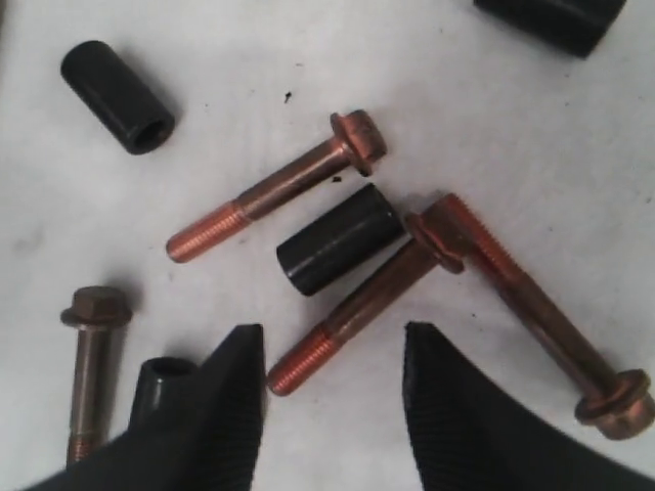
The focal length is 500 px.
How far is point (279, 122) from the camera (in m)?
0.162
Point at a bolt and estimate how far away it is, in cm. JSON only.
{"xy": [363, 308], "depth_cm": 14.3}
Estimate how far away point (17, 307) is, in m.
0.181
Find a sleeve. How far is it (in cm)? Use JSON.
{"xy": [340, 238], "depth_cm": 14.3}
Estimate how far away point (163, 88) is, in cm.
17.0
